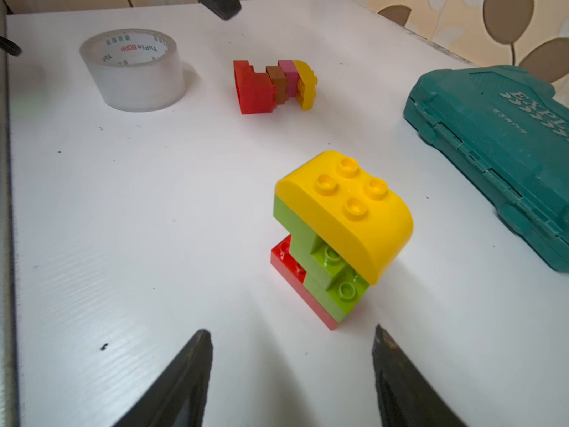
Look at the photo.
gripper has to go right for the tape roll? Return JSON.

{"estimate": false}

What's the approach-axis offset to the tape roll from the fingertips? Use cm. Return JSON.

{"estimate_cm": 22.5}

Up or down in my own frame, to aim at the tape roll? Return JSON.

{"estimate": "up"}

